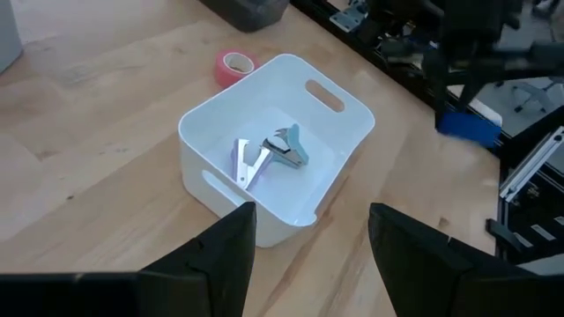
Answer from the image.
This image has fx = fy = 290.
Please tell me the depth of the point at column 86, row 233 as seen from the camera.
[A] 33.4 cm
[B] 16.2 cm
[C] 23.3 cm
C
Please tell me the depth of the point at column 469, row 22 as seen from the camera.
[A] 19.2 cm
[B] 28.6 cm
B
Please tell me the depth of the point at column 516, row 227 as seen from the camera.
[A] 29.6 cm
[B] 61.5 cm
B
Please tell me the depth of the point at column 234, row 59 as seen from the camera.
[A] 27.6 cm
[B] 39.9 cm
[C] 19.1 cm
B
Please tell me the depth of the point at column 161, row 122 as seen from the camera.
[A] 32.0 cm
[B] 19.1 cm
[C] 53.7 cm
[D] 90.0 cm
A
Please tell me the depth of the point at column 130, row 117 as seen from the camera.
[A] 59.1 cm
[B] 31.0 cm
B
